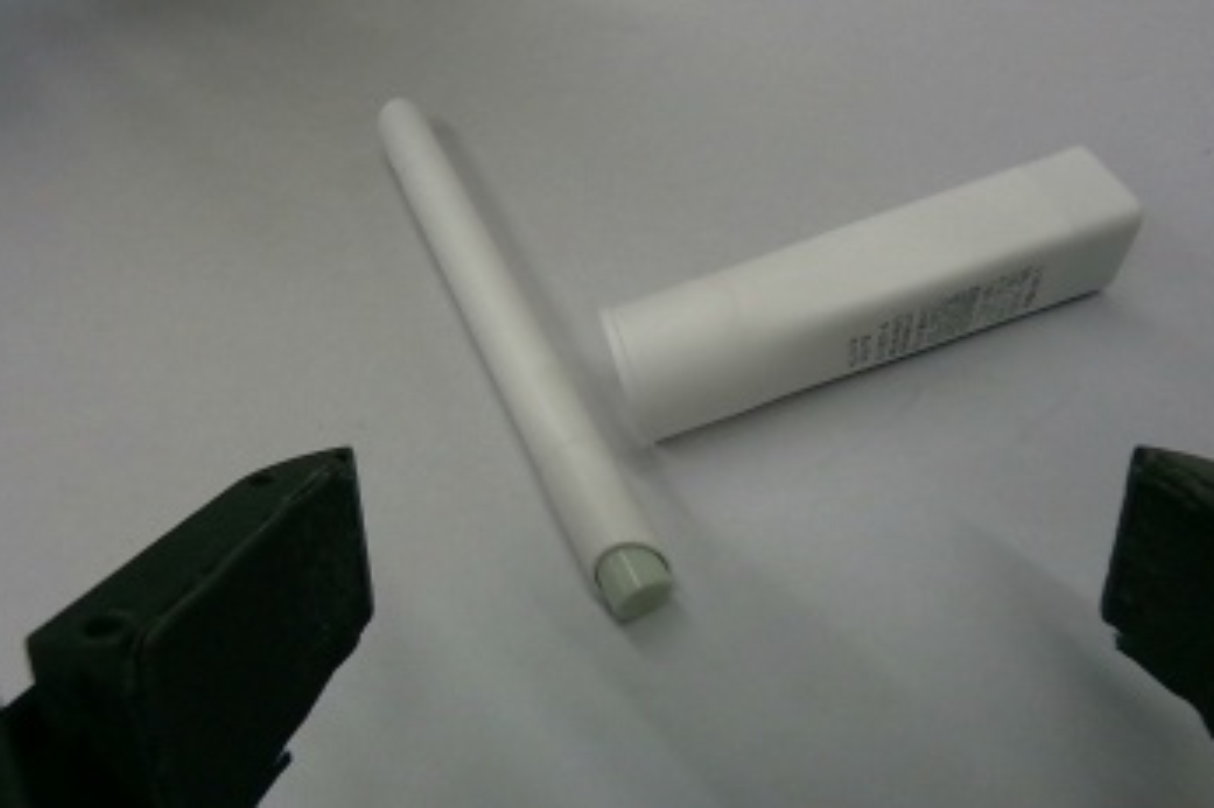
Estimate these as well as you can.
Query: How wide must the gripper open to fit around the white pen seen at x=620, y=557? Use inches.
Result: 0.4
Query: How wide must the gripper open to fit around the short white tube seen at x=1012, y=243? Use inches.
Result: 0.9
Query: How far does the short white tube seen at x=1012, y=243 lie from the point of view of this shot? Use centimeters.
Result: 12.1
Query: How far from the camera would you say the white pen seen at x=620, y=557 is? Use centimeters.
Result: 11.5
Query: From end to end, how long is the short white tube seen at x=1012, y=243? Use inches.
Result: 3.4
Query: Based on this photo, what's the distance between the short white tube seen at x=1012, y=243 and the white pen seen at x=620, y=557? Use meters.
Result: 0.080
